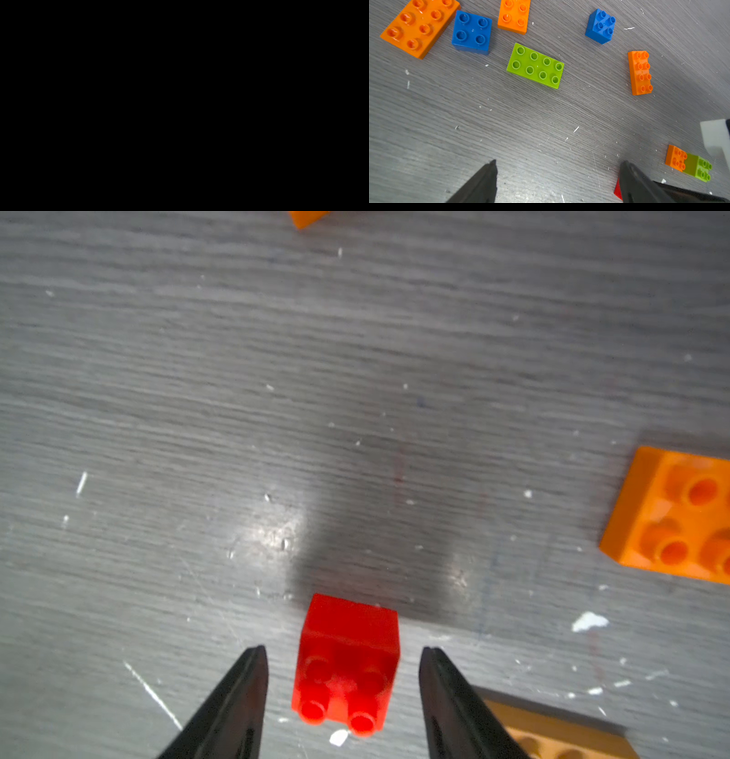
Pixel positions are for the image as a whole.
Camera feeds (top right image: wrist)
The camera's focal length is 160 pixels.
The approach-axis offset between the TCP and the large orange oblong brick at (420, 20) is 9.2 cm.
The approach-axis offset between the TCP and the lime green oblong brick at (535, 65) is 11.1 cm.
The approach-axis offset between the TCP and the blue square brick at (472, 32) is 9.4 cm.
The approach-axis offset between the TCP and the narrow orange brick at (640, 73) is 16.4 cm.
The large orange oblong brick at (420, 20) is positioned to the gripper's left.
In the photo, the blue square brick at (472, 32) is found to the left of the gripper.
